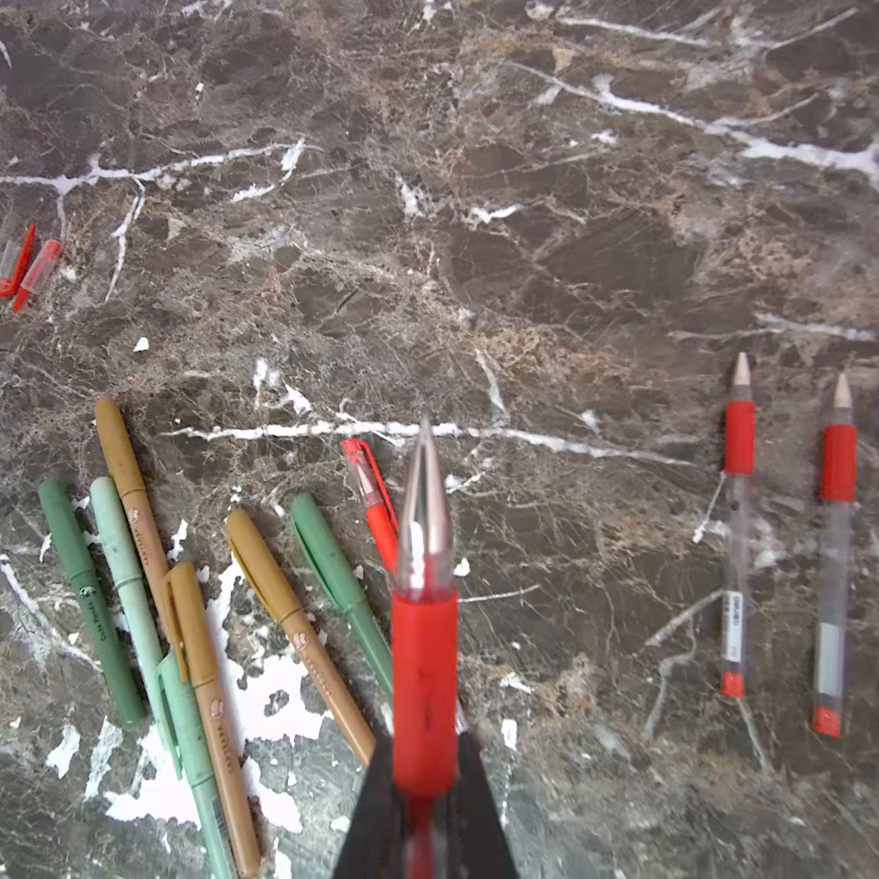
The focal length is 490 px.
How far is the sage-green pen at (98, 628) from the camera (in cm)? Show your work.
Physical size ≈ 13.8 cm
Opposite edges: (46, 480), (134, 728)
Apparent size = √((134 − 46)² + (728 − 480)²) = 263 px
Depth = focal length × physical size / apparent size = 490 × 13.8 / 263 = 25.7 cm
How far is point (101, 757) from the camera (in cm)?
25.6
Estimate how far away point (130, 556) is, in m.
0.266
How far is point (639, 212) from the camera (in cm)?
25.1
